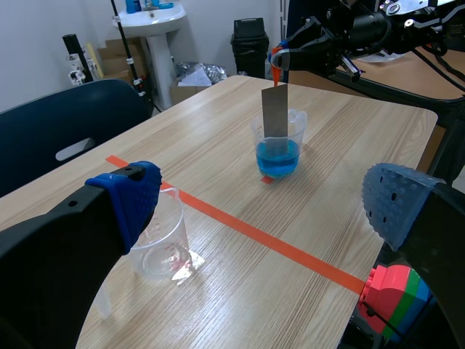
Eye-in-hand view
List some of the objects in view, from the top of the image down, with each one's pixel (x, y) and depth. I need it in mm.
1. white pedestal sink: [153, 25], 2108 mm
2. black trash bin: [249, 41], 2277 mm
3. cardboard box: [113, 57], 2340 mm
4. clear plastic bag: [383, 57], 944 mm
5. clear plastic bag: [216, 74], 2307 mm
6. cardboard box: [126, 75], 2214 mm
7. black tripod stand: [137, 82], 1986 mm
8. cardboard box: [178, 94], 2306 mm
9. dark blue chair: [32, 134], 683 mm
10. clear plastic beaker: [276, 157], 483 mm
11. clear plastic beaker: [162, 249], 316 mm
12. orange tape strip: [342, 278], 348 mm
13. red green blue block: [398, 294], 304 mm

